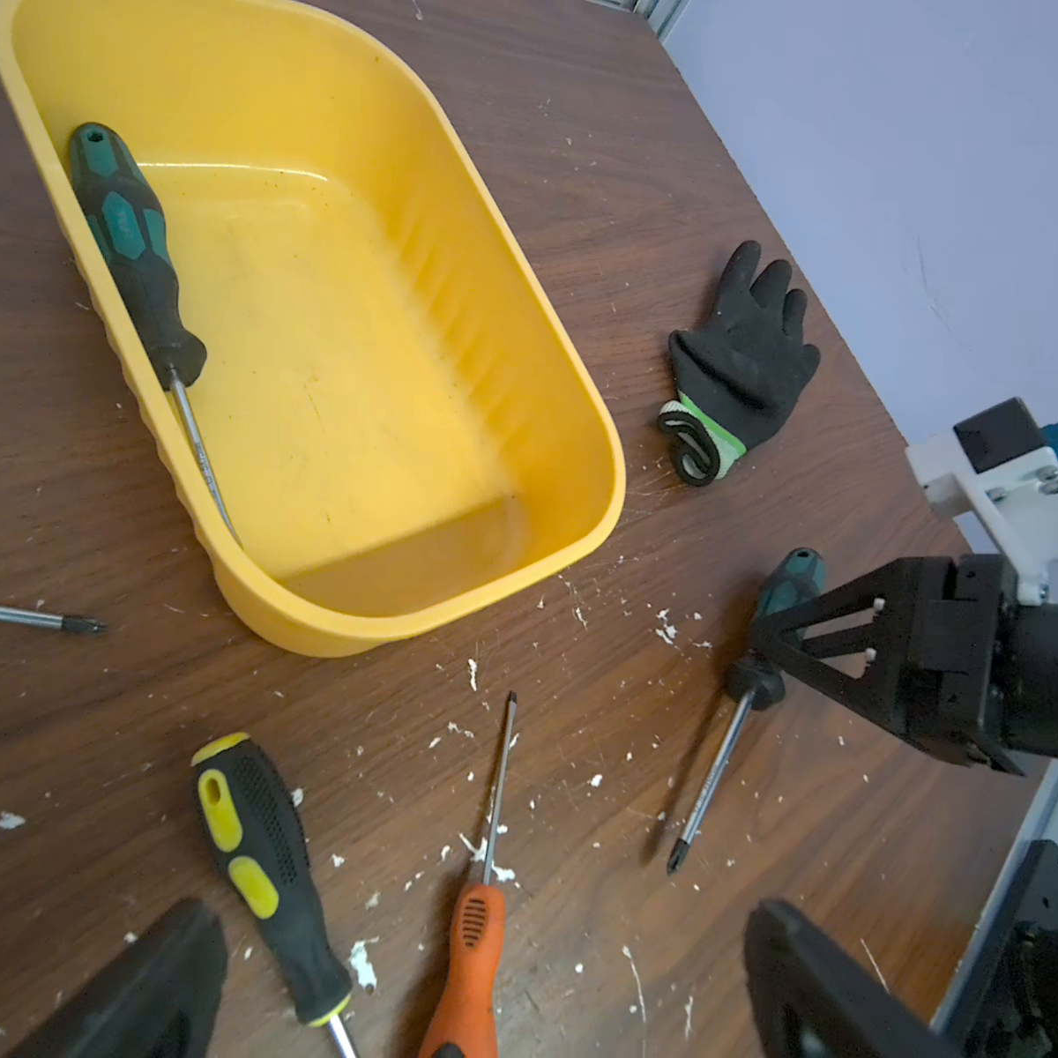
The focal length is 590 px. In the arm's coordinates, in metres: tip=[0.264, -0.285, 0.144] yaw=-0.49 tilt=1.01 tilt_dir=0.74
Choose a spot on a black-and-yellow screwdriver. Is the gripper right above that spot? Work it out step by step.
Black-and-yellow screwdriver: pixel (255, 828)
Spot straight below the gripper: (313, 897)
Gap right in the image ~ -0.021 m
Gap up in the image ~ 0.017 m
Image right, in the arm's axes = (cos(yaw), sin(yaw)) = (cos(-0.49), sin(-0.49)) = (0.882, -0.471)
Image up, in the arm's axes = (-sin(yaw), cos(yaw)) = (0.471, 0.882)
Move = gap right * image right + gap up * image up = -0.021 * (0.882, -0.471) + 0.017 * (0.471, 0.882) = (-0.011, 0.025) m
Goal = tip + move = (0.264, -0.285) + (-0.011, 0.025) = (0.253, -0.260) m
Distance to move = sqrt((-0.011)**2 + 0.025**2) = 0.027 m
Lined up (within 0.02 m)? 0.027 >= 0.02, so no
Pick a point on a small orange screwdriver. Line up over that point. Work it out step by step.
Small orange screwdriver: pixel (472, 931)
Spot straight below the gripper: (313, 897)
Gap right in the image ~ 0.057 m
Gap up in the image ~ -0.011 m
Image right, in the arm's axes = (cos(yaw), sin(yaw)) = (cos(-0.49), sin(-0.49)) = (0.882, -0.471)
Image up, in the arm's axes = (-sin(yaw), cos(yaw)) = (0.471, 0.882)
Move = gap right * image right + gap up * image up = 0.057 * (0.882, -0.471) + (-0.011) * (0.471, 0.882) = (0.045, -0.037) m
Goal = tip + move = (0.264, -0.285) + (0.045, -0.037) = (0.309, -0.322) m
Distance to move = sqrt(0.045**2 + (-0.037)**2) = 0.058 m
Already lined up (within 0.02 m)? 0.058 >= 0.02, so no
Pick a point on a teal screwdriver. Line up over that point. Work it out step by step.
Teal screwdriver: pixel (114, 192)
Spot straight below the gripper: (313, 897)
Gap right in the image ~ -0.102 m
Gap up in the image ~ 0.215 m
Image right, in the arm's axes = (cos(yaw), sin(yaw)) = (cos(-0.49), sin(-0.49)) = (0.882, -0.471)
Image up, in the arm's axes = (-sin(yaw), cos(yaw)) = (0.471, 0.882)
Move = gap right * image right + gap up * image up = -0.102 * (0.882, -0.471) + 0.215 * (0.471, 0.882) = (0.011, 0.238) m
Goal = tip + move = (0.264, -0.285) + (0.011, 0.238) = (0.275, -0.047) m
Distance to move = sqrt(0.011**2 + 0.238**2) = 0.238 m
Already lined up (within 0.02 m)? 0.238 >= 0.02, so no
